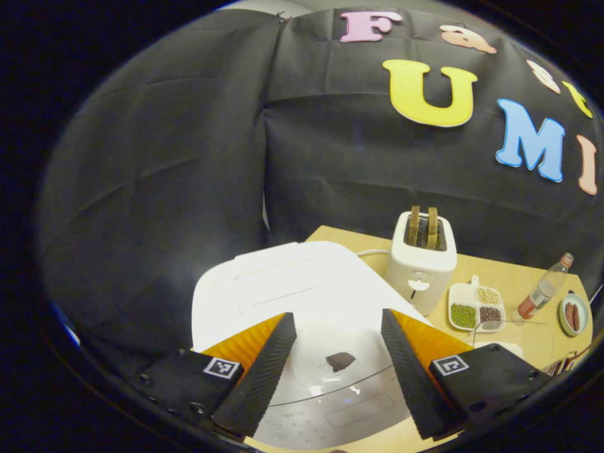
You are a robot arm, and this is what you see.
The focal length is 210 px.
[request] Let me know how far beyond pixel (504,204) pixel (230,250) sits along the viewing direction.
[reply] The depth of pixel (230,250) exceeds that of pixel (504,204) by 12.4 inches.
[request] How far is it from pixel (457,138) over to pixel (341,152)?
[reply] In the real scene, pixel (457,138) and pixel (341,152) are separated by 12.4 inches, point to point.
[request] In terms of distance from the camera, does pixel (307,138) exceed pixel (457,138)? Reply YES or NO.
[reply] YES
